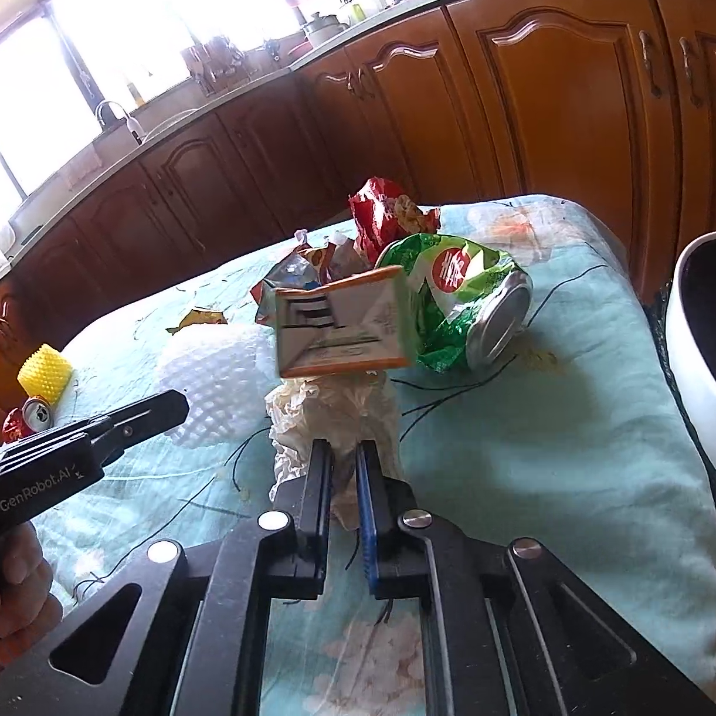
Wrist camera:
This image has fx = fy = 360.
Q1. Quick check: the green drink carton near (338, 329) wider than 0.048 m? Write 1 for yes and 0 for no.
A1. 0

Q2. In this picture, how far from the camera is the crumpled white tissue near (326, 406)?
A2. 11.8 cm from the camera.

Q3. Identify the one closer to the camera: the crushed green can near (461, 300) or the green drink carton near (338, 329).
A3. The green drink carton is nearer the lens.

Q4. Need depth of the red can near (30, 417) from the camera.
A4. 35.0 cm from the camera.

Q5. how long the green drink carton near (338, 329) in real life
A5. 4.6 cm.

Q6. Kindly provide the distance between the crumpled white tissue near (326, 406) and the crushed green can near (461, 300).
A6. Approximately 9.7 cm.

